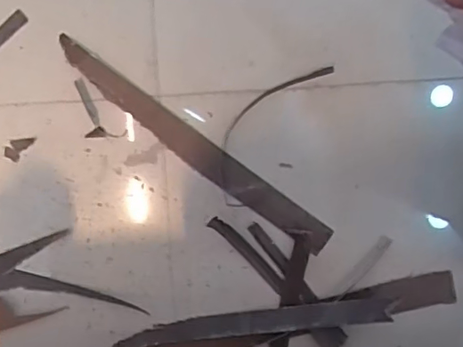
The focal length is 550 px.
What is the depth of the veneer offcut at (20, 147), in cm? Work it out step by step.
Edges: (34, 137), (12, 161)
Real span ≈ 4.1 cm
Span in pixels = √((34 − 12)² + (161 − 137)²) = 33 px
Distance from the camera = focal length × real span ÷ span in pixels = 550 × 4.1 ÷ 33 = 68.3 cm
